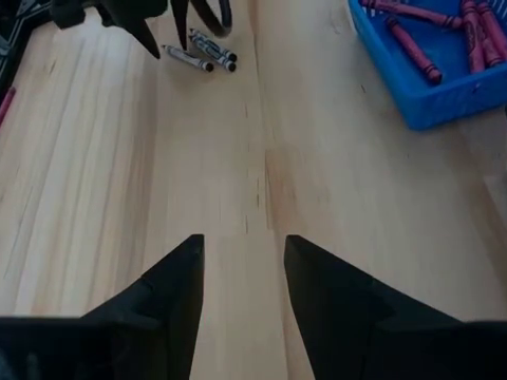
Pointing the fingers straight at the grey crayon @ <199, 42> calls for a shift of 3.1 centimeters left and 8.3 centimeters up.
Pointing the fingers straight at the silver-grey crayon @ <175, 53> calls for a shift of 5.8 centimeters left and 7.2 centimeters up.
Pointing the fingers straight at the maroon crayon @ <427, 67> calls for a shift of 15.0 centimeters right and 5.7 centimeters up.
The depth of the grey crayon @ <199, 42> is 38.3 centimeters.
The forward distance from the fingertips along the gripper's pointing direction to the silver-grey crayon @ <175, 53> is 32.7 centimeters.
